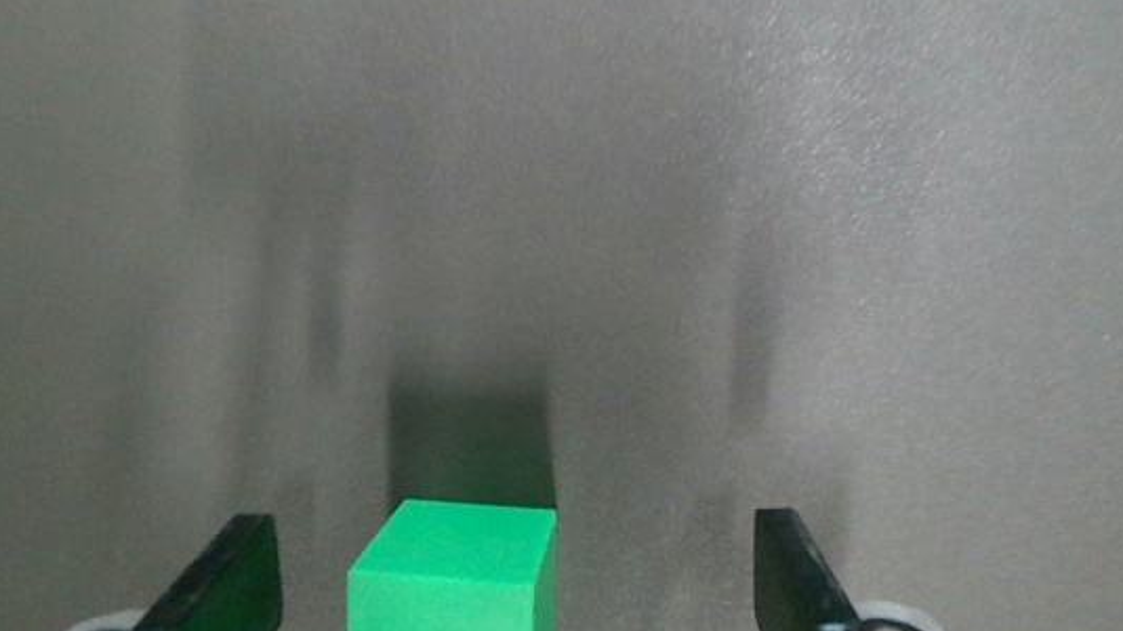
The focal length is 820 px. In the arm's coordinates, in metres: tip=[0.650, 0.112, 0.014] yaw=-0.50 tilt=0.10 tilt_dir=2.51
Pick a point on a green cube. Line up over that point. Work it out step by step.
Green cube: pixel (451, 621)
Spot straight below the gripper: (519, 565)
Offset right in the image ≈ -0.009 m
Offset up in the image ≈ -0.002 m
Image right, in the arm's axes = (cos(yaw), sin(yaw)) = (cos(-0.50), sin(-0.50)) = (0.878, -0.479)
Image up, in the arm's axes = (-sin(yaw), cos(yaw)) = (0.479, 0.878)
Move = offset right · image right + offset up · image up = -0.009 · (0.878, -0.479) + (-0.002) · (0.479, 0.878) = (-0.009, 0.003) m
New position = tip + move = (0.650, 0.112) + (-0.009, 0.003) = (0.641, 0.115) m
Length of the move = √((-0.009)² + 0.003²) = 0.009 m
Lined up before the move (within 0.02 m)? 0.009 < 0.02, so yes
